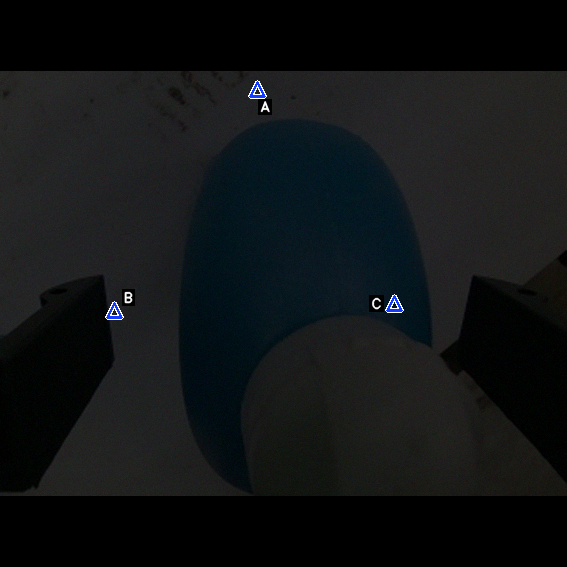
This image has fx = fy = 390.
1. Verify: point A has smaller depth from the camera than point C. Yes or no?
No.
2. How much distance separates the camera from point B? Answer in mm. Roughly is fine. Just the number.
222
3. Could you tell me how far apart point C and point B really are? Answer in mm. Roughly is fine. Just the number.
194
